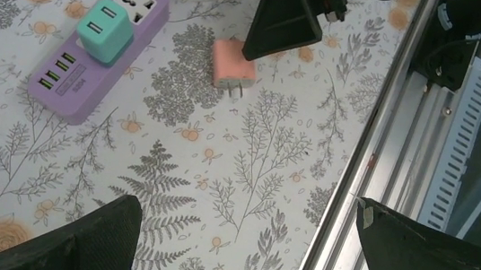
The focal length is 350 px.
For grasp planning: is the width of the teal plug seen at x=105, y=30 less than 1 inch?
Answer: No
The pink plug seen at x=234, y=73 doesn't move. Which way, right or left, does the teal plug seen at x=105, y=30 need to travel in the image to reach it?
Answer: Right
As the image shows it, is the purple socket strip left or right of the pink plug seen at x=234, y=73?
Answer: Left
